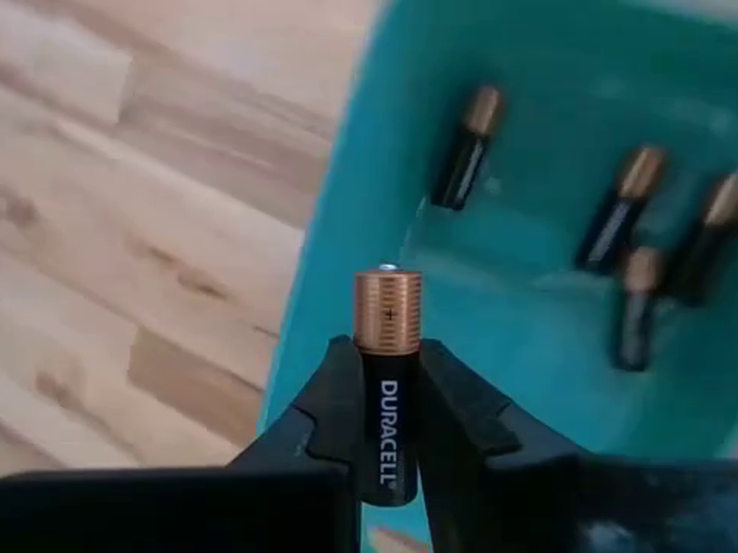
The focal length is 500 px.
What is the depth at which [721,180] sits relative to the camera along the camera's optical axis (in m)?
0.186

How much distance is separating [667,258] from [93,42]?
0.919 feet

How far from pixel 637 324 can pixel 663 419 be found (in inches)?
1.73

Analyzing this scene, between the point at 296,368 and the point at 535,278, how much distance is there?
4.18 inches

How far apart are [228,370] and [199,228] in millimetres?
78

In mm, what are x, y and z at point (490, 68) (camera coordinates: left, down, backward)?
(-47, -81, -198)

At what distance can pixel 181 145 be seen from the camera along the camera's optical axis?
243 mm

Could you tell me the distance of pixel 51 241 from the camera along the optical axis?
0.279 meters

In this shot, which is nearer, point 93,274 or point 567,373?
point 567,373

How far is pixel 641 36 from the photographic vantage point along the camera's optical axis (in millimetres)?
183

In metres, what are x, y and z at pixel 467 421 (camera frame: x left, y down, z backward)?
(-0.013, 0.020, -0.069)

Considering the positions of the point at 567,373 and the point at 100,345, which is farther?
the point at 100,345

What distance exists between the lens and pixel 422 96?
174 mm

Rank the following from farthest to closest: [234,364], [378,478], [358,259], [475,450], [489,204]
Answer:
[234,364]
[489,204]
[358,259]
[378,478]
[475,450]

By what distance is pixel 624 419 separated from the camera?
215mm

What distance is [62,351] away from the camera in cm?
29.6

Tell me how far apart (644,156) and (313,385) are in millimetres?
165

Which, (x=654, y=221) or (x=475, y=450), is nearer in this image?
(x=475, y=450)

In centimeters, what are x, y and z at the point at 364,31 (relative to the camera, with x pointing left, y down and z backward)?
(0.2, -10.2, -20.8)

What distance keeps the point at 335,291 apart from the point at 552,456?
0.122 meters

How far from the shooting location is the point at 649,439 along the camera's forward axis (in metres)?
0.213

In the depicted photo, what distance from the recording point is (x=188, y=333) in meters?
0.268

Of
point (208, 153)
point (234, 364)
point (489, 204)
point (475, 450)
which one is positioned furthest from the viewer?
point (234, 364)
